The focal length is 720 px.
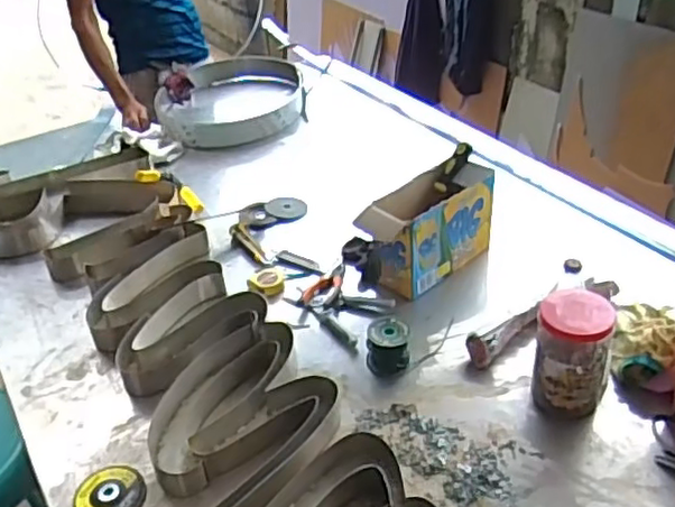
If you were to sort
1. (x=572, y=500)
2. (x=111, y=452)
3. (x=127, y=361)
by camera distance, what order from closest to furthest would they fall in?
1. (x=572, y=500)
2. (x=111, y=452)
3. (x=127, y=361)

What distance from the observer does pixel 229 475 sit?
102.4cm

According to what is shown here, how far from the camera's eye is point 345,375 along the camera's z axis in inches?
45.24

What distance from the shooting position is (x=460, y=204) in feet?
4.276

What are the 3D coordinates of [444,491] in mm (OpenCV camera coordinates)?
(145, 323, 975)

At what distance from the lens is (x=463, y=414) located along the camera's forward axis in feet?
3.549

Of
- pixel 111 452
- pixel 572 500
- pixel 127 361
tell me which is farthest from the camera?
pixel 127 361

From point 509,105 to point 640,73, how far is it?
1.869ft

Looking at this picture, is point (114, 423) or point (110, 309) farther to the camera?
point (110, 309)

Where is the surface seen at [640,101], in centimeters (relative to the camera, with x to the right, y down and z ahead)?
(89.8, -45.0, 213.0)

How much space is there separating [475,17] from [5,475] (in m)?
2.138

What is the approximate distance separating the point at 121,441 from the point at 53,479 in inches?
4.15

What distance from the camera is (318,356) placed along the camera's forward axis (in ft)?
3.993

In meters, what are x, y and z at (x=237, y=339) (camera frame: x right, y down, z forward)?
(-0.167, 0.143, 1.201)

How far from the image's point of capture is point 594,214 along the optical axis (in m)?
1.527

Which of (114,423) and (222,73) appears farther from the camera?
(222,73)

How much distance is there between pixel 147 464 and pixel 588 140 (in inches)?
70.67

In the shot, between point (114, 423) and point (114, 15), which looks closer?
point (114, 423)

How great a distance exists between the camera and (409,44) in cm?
284.4

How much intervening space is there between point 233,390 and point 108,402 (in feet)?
0.679

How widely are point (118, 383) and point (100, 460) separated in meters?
0.163

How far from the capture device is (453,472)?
99.8 centimetres

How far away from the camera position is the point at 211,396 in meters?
1.140
